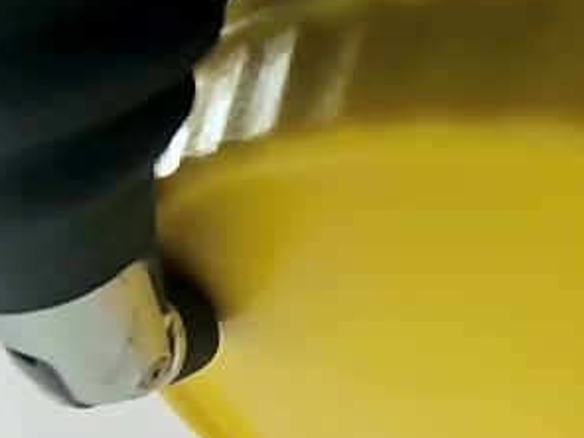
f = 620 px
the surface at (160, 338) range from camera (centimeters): 10.4
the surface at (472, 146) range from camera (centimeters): 6.0
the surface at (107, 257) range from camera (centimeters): 8.0
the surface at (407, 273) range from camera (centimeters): 8.7
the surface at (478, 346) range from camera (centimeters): 9.3
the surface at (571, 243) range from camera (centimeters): 6.4
